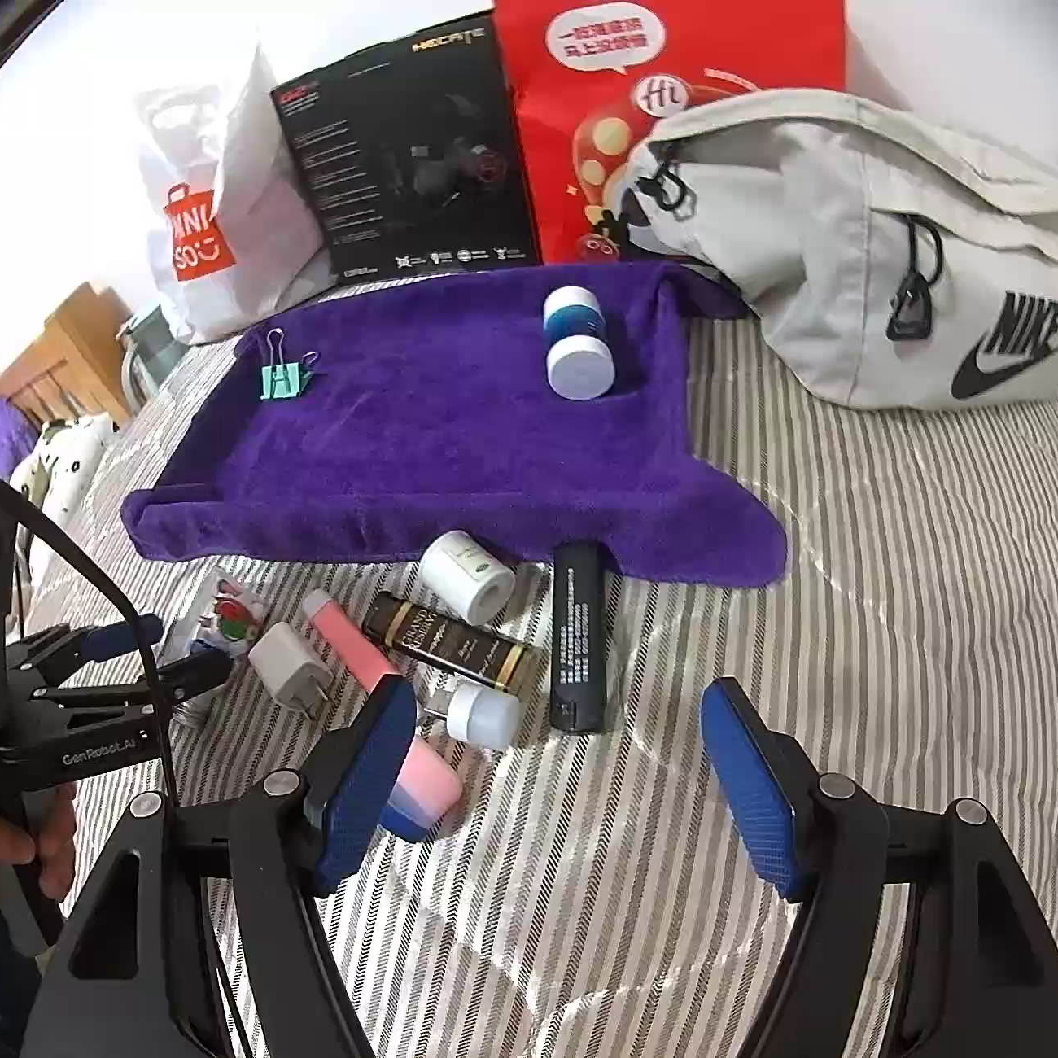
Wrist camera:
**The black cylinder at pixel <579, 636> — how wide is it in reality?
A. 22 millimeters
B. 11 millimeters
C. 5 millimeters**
A. 22 millimeters

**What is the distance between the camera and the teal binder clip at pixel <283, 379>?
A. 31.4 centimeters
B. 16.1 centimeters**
A. 31.4 centimeters

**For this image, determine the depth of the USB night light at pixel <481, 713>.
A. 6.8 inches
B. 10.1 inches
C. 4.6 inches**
A. 6.8 inches

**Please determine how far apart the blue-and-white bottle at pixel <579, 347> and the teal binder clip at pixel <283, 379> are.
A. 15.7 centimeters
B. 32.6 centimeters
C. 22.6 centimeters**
C. 22.6 centimeters

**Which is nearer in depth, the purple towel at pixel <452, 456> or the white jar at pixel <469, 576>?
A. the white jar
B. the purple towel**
A. the white jar

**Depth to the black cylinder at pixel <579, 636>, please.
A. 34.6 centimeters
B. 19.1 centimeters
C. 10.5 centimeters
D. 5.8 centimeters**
B. 19.1 centimeters

